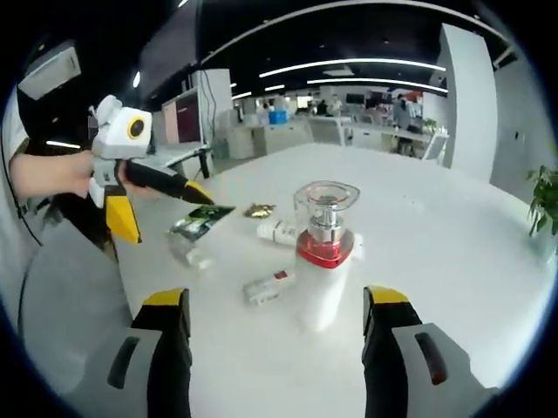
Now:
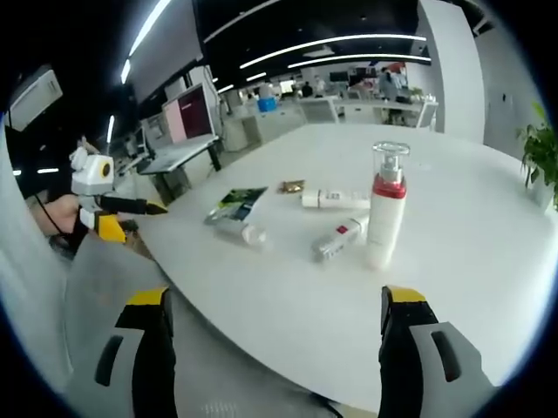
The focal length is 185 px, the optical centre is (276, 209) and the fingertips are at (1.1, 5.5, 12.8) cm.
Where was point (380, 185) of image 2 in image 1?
[308, 247]
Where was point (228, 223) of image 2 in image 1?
[180, 241]
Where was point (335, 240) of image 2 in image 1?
[269, 288]
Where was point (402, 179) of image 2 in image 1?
[342, 238]
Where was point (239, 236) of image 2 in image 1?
[184, 258]
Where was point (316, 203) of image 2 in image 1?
[271, 236]
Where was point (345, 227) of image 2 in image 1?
[286, 273]
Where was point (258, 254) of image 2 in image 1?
[196, 282]
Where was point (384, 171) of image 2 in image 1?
[315, 229]
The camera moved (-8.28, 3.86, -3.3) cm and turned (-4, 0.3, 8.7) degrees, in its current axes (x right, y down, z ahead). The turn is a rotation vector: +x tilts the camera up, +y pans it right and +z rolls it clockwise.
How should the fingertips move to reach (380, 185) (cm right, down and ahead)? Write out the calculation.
Match in image 1: (308, 247)
Lens distortion: too large to triangulate
Estimated depth ≈ 16.4 cm
Right of the camera ≈ 10.5 cm
Down from the camera ≈ -2.4 cm
From the fingertips = (right, down, depth) - fingertips = (10.5, -2.4, 16.4) - (1.1, 5.5, 12.8) = (9.4, -7.9, 3.6) cm
Between the fingers? no
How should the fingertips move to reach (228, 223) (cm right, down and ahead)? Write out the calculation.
Match in image 1: (180, 241)
Lens distortion: too large to triangulate
Estimated depth ≈ 35.6 cm
Right of the camera = (x - centre x) × depth / focal length = (228 - 276) × 35.6 / 185 = -9.2 cm
Down from the camera = (y - centre y) × depth / focal length = (223 - 209) × 35.6 / 185 = 2.7 cm
From the fingertips = (right, down, depth) - fingertips = (-9.2, 2.7, 35.6) - (1.1, 5.5, 12.8) = (-10.3, -2.8, 22.8) cm
Between the fingers? no
